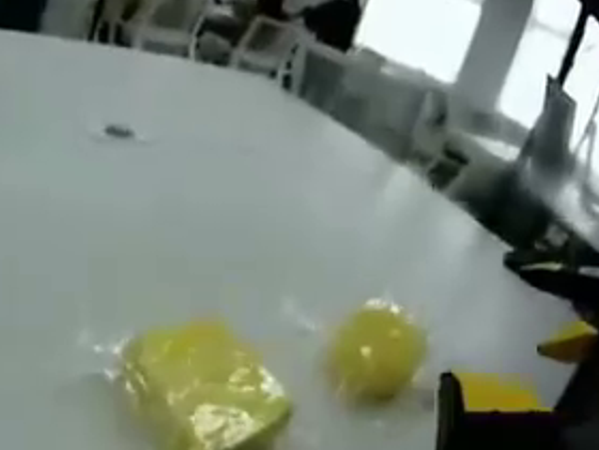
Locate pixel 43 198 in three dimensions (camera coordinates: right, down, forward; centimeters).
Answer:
(-23.9, -2.1, 37.9)

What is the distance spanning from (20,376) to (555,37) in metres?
5.076

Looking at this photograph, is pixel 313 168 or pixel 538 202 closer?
pixel 313 168

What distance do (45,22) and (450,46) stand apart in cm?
416.6

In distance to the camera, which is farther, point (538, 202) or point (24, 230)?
point (538, 202)

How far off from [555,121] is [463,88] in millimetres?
4097

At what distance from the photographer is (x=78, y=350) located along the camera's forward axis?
262 millimetres

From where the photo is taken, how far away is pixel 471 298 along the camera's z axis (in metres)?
0.585

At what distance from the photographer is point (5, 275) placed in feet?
0.911

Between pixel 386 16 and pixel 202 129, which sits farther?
pixel 386 16

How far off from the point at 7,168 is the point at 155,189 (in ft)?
0.546

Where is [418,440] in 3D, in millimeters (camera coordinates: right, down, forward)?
(103, 170, 325)

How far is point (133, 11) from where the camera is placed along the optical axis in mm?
2583

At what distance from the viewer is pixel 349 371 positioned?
13.29 inches

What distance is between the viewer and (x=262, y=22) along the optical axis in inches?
114.64

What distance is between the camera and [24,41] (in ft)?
2.589

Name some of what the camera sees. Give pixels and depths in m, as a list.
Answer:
- yellow rectangular silicone block [204, 397]: 0.231 m

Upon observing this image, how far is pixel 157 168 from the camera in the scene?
536 mm
